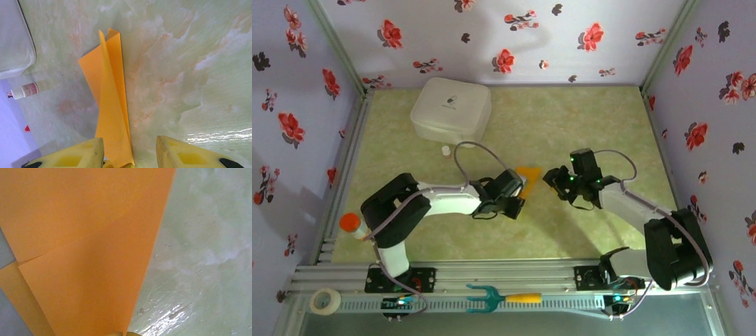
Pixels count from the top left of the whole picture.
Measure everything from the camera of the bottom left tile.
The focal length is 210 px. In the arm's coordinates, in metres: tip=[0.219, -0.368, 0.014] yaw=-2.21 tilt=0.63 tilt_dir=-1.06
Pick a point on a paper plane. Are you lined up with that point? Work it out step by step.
Paper plane: at (88, 243)
Where the gripper would land, going straight down: (122, 330)
Offset right in the image ≈ -0.016 m
Offset up in the image ≈ 0.039 m
Image right, in the arm's axes = (cos(yaw), sin(yaw)) = (cos(-2.21), sin(-2.21)) = (-0.597, -0.803)
Image up, in the arm's axes = (-sin(yaw), cos(yaw)) = (0.803, -0.597)
Move = offset right * image right + offset up * image up = -0.016 * (-0.597, -0.803) + 0.039 * (0.803, -0.597) = (0.041, -0.010) m
New position = tip + move = (0.219, -0.368) + (0.041, -0.010) = (0.260, -0.378) m
Distance to move = sqrt(0.041^2 + (-0.010)^2) = 0.042 m
Lined up (within 0.02 m)? 0.042 >= 0.02, so no
